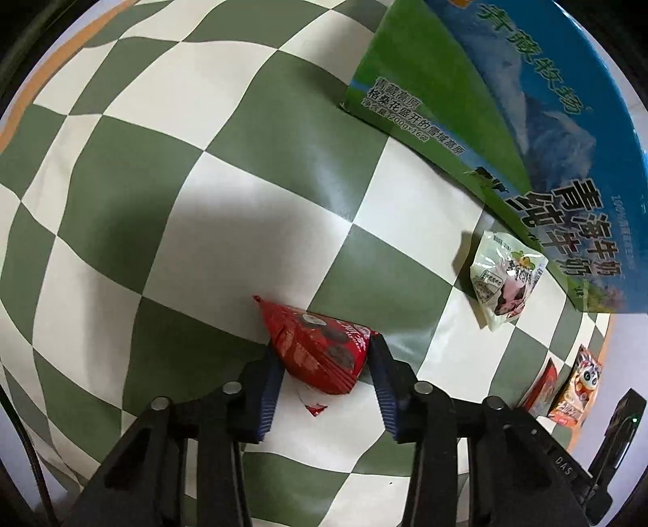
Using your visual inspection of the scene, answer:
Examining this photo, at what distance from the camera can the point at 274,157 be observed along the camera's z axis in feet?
0.336

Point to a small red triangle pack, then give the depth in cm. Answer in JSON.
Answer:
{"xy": [320, 349], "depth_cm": 9.3}

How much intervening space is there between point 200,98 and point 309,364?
0.450 ft

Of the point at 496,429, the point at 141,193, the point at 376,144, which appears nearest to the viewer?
the point at 496,429

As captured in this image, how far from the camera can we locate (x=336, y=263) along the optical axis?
11.5 cm

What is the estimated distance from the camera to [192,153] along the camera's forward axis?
0.307ft

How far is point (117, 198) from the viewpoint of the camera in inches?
3.36

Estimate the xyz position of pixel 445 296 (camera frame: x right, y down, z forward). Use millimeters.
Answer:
(68, 13, 129)

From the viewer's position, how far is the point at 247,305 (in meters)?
0.108

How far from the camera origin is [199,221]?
3.86 inches

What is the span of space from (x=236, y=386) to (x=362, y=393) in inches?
2.94

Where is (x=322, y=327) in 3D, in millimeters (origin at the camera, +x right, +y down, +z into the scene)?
(-1, 22, 100)

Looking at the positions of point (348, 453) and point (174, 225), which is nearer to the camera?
point (174, 225)

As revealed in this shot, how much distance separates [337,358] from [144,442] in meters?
0.077

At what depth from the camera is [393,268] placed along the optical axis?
0.398 ft

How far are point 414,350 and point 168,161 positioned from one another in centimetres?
15.9

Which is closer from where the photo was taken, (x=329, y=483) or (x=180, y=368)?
(x=180, y=368)

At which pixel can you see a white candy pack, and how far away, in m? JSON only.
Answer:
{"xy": [504, 280], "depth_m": 0.120}

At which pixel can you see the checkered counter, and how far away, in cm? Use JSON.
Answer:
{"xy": [203, 203], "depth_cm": 9.8}

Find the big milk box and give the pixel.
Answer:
(527, 122)

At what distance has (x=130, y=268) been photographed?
92 mm
